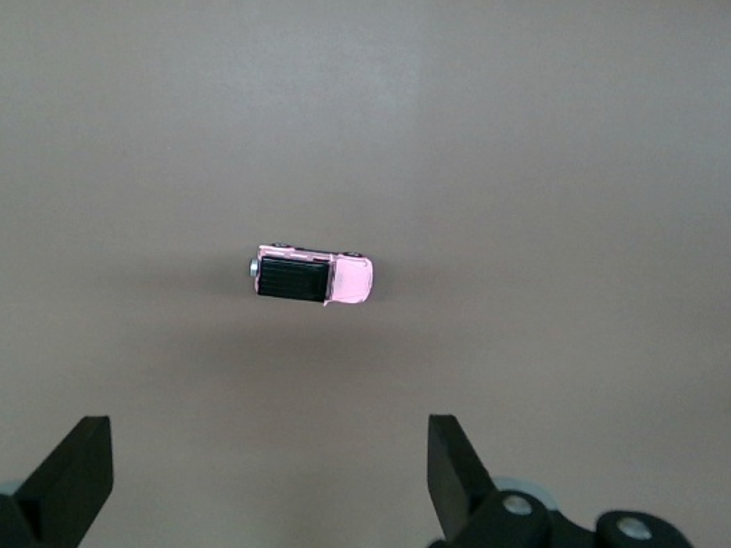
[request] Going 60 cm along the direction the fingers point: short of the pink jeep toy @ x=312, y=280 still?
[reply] no
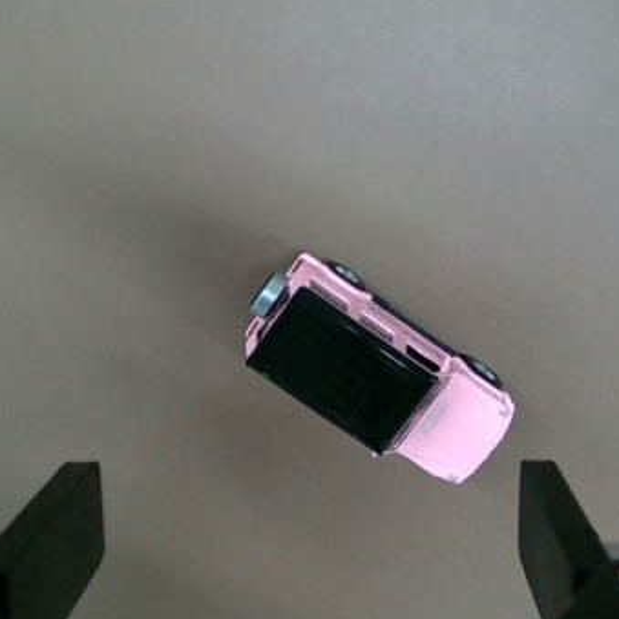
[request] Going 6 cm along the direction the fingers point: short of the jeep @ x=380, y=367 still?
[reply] yes
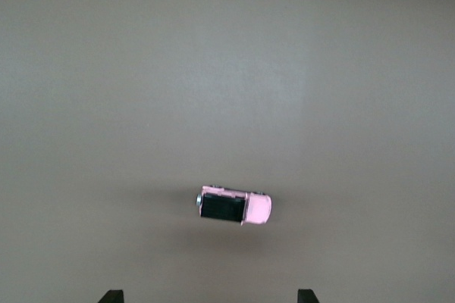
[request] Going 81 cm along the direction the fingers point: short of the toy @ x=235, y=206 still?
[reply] no
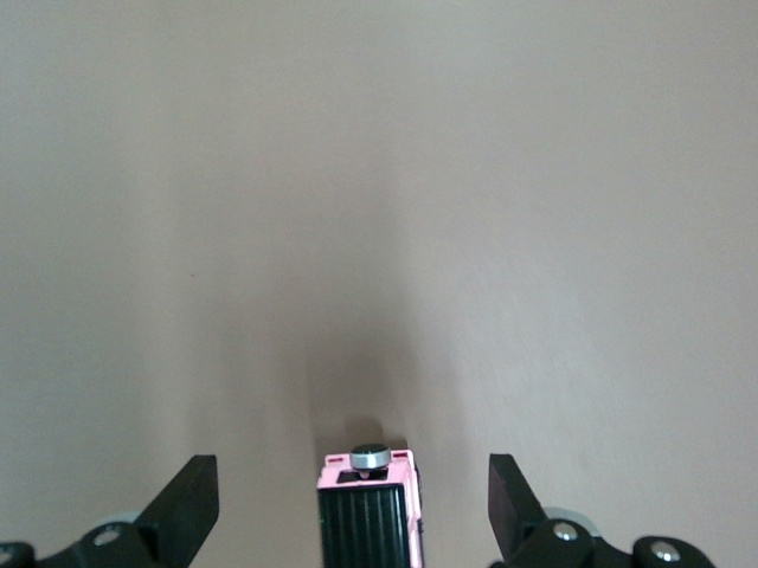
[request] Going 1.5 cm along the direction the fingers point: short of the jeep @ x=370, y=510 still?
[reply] yes
